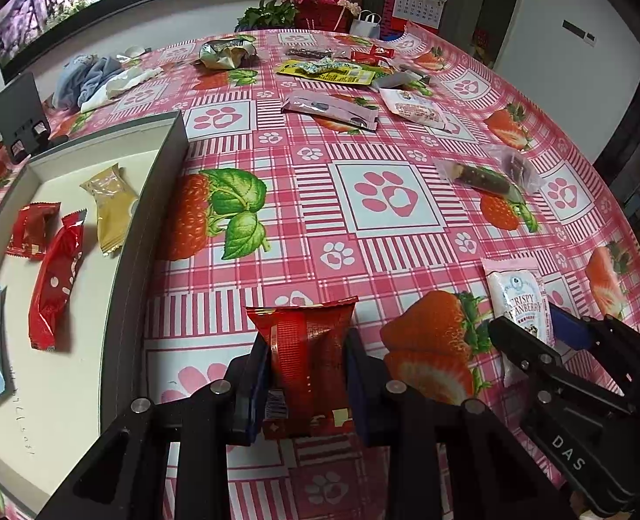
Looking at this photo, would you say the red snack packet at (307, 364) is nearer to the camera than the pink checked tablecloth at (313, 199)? yes
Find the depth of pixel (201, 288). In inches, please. around 5.0 inches
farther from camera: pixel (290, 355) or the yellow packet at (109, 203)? the yellow packet at (109, 203)
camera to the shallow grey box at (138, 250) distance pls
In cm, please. around 11.1 centimeters
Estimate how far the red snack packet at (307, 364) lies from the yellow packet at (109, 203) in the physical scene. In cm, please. around 15.4 centimeters
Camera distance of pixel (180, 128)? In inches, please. around 6.4 inches
